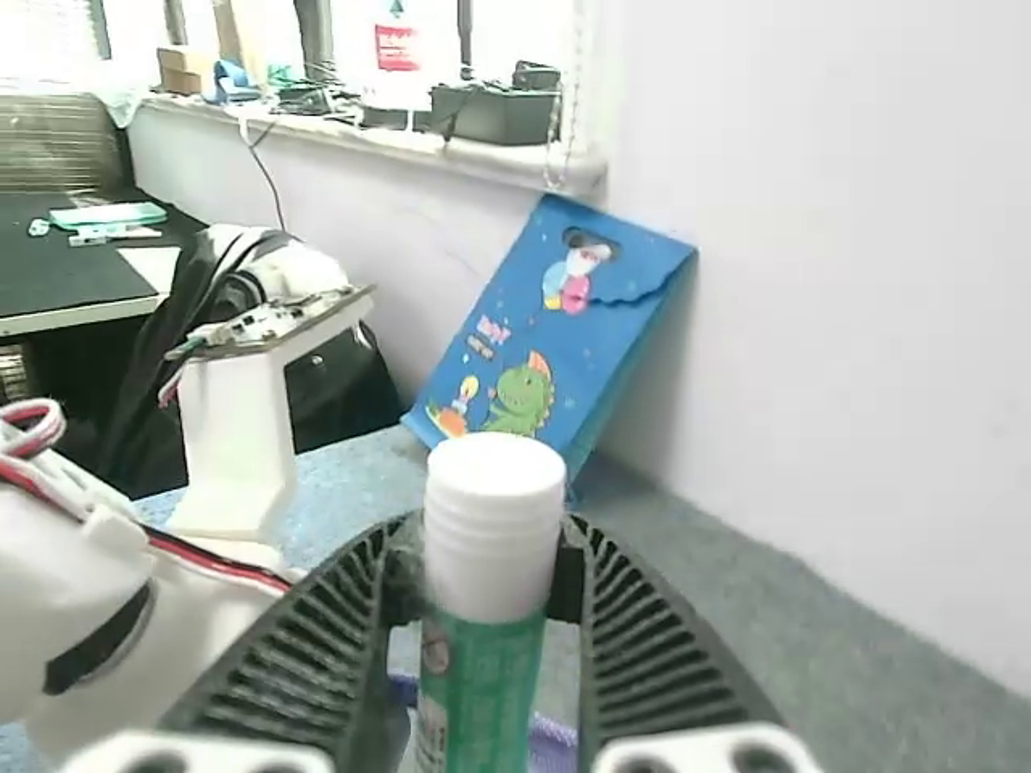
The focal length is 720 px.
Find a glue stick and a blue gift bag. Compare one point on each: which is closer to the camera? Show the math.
Glue stick: at (495, 487), depth: about 10.8 cm
Blue gift bag: at (538, 363), depth: about 62.7 cm
Comparison: 10.8 < 62.7
Answer: glue stick
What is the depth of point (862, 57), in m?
0.45
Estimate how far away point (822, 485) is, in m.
0.54
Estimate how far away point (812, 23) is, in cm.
46.8
